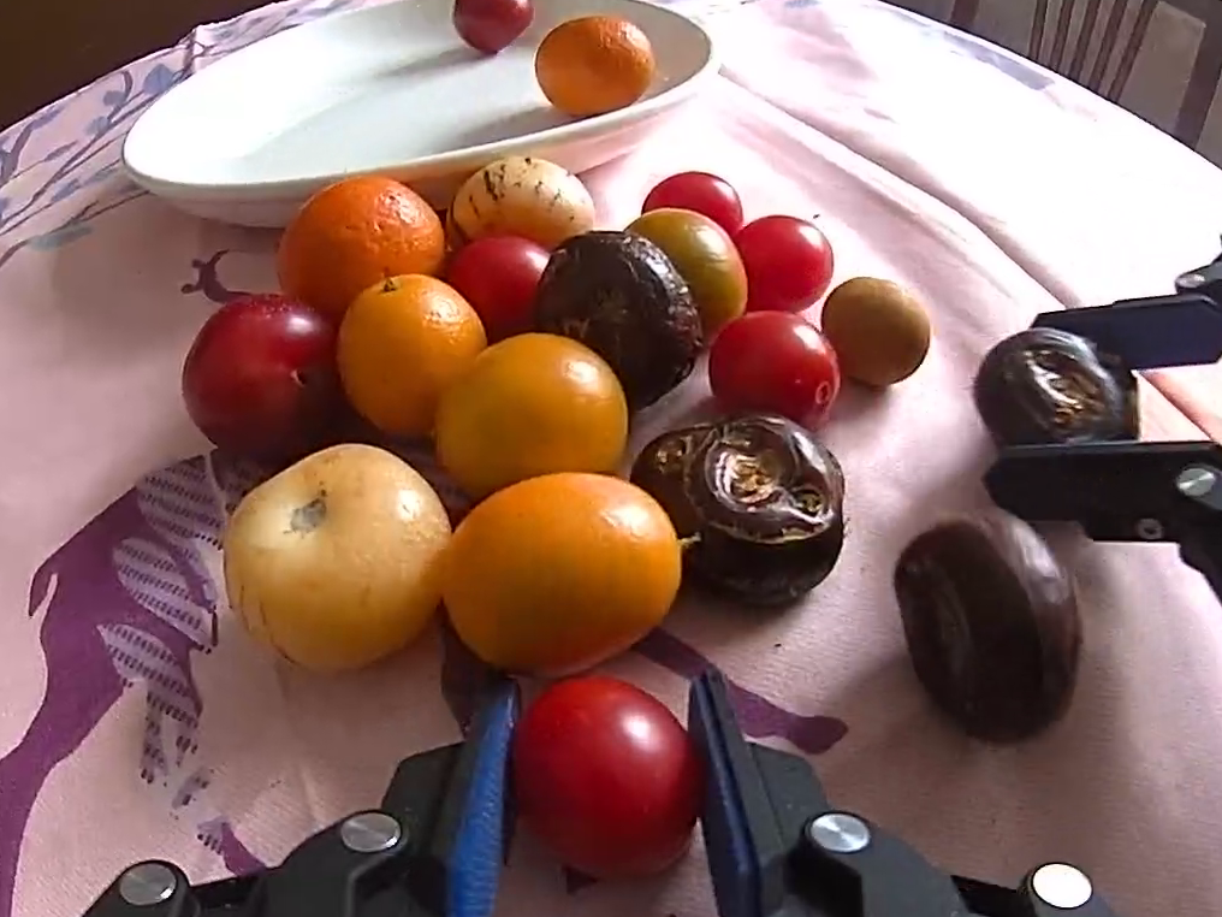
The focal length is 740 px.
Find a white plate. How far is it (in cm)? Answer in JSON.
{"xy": [361, 92], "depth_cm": 31.1}
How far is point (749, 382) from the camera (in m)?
0.157
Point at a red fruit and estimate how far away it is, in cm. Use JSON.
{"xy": [261, 379], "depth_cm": 14.9}
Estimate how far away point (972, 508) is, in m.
0.157
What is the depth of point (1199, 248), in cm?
24.0
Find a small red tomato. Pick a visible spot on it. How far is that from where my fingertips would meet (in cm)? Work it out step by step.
Where the fingertips would meet: at (599, 705), depth ≈ 13.1 cm
Small red tomato: at (776, 362), depth ≈ 15.6 cm
Forward = object depth - fingertip depth = 15.6 - 13.1 = 2.5 cm
Right of the fingertips ≈ 3.8 cm
Down from the fingertips ≈ -6.7 cm
Total distance = sqrt(forward^2 + right^2 + down^2) = sqrt(2.5^2 + 3.8^2 + (-6.7)^2) = 8.1 cm
